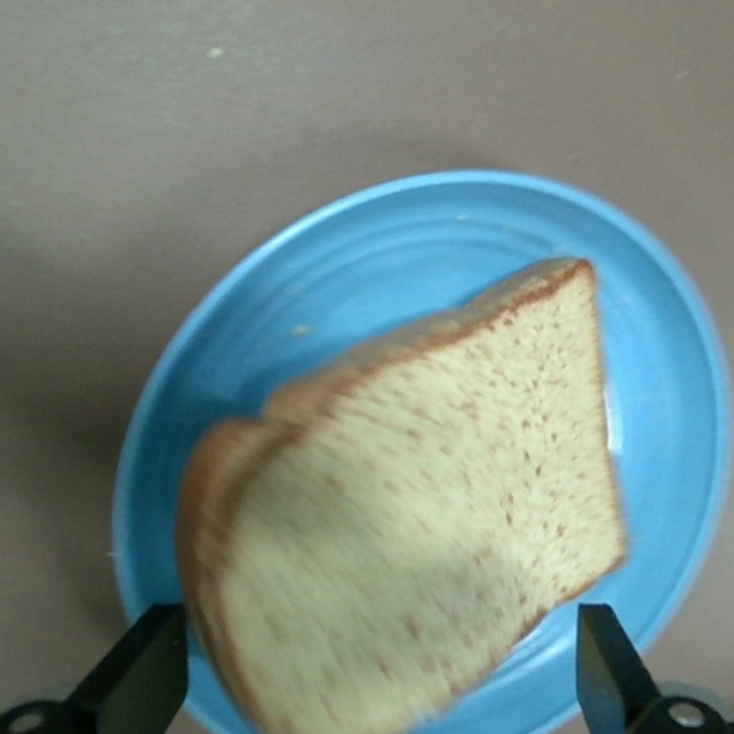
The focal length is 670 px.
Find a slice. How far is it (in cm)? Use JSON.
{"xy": [378, 531], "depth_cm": 17.4}
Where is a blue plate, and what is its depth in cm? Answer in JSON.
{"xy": [397, 252], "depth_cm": 19.3}
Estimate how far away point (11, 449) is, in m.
0.183
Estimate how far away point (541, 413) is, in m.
0.196
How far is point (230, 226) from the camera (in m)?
0.188
